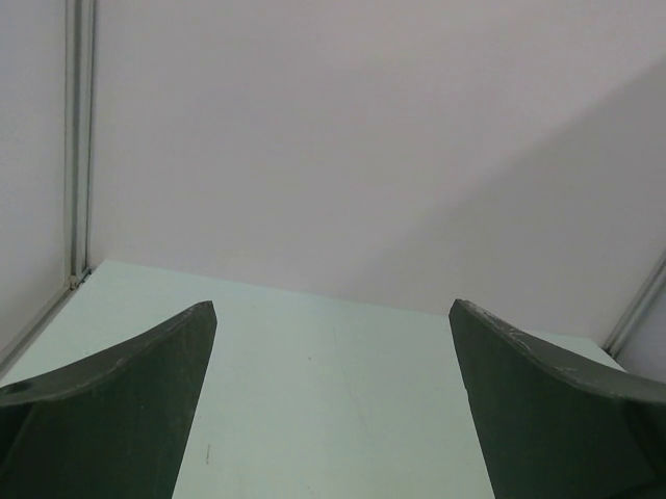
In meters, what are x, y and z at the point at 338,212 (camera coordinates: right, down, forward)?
(0.004, -0.076, 0.765)

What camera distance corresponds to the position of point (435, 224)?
2.629 feet

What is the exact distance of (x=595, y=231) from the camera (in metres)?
0.86

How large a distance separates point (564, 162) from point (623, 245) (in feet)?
0.88

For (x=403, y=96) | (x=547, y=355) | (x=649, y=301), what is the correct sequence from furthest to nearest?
(x=649, y=301) > (x=403, y=96) > (x=547, y=355)

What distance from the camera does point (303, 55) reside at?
2.108 feet

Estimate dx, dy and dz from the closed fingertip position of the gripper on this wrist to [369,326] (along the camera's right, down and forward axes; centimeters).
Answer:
(6.5, 12.4, 62.7)

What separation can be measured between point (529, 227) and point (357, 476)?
1.978 ft

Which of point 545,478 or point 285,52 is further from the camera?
point 285,52

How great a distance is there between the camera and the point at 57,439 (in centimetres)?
6.5

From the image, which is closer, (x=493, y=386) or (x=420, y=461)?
(x=493, y=386)

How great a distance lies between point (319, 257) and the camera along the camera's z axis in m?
0.80

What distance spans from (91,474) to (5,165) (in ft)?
1.86

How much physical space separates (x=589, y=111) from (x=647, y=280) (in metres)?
0.45

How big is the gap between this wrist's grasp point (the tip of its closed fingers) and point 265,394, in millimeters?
452

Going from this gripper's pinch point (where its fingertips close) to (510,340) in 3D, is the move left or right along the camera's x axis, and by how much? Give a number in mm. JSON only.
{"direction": "right", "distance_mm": 44}

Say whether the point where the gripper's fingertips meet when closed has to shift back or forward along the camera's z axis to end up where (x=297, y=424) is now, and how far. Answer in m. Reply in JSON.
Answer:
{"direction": "forward", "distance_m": 0.373}

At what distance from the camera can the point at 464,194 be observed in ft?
2.57

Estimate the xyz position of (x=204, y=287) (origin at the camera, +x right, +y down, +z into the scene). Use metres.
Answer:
(-0.244, 0.064, 0.750)

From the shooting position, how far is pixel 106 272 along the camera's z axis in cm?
70.9

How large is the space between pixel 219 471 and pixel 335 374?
0.771 ft

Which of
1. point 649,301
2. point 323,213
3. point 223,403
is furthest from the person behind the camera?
point 649,301

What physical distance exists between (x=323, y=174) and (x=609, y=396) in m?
0.69

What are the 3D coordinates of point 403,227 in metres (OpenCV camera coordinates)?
(0.130, -0.050, 0.794)

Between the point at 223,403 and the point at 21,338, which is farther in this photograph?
the point at 21,338

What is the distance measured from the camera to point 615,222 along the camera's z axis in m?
0.85

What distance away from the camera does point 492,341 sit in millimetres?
106
